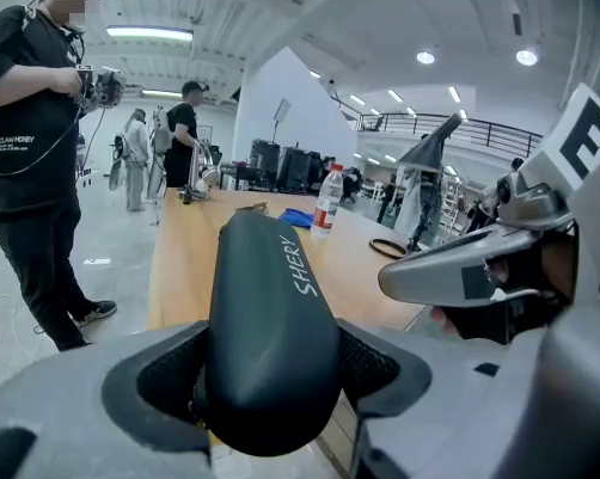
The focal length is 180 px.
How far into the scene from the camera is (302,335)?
83 mm

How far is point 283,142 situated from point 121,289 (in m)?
3.71

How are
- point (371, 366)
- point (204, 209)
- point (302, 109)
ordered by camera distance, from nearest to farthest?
point (371, 366) < point (204, 209) < point (302, 109)

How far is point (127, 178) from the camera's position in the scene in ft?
6.28

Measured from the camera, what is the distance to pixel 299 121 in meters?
3.57

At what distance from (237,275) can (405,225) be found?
2.77m

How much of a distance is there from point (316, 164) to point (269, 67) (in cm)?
231.9

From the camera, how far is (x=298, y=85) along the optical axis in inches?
126.38

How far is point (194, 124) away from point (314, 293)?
1.80 meters

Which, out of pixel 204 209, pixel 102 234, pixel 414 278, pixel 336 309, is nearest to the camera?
pixel 414 278

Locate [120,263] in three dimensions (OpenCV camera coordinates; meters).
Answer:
(-1.549, 0.227, 1.107)

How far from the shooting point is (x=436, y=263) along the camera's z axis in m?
0.10

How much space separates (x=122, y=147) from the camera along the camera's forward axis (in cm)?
159.4

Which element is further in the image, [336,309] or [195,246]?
[195,246]

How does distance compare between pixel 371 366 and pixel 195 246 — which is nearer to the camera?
pixel 371 366

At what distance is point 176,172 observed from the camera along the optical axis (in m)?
1.37

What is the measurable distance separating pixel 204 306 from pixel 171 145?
1753mm

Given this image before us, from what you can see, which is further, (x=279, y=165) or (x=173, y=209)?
(x=279, y=165)

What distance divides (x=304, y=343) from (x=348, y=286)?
0.30m

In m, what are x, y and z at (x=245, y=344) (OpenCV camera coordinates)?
(-0.023, 0.048, 0.072)

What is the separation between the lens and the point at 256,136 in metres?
3.08

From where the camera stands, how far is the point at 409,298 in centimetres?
12.1

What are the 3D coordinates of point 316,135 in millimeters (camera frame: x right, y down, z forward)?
(449, -2505, 4029)
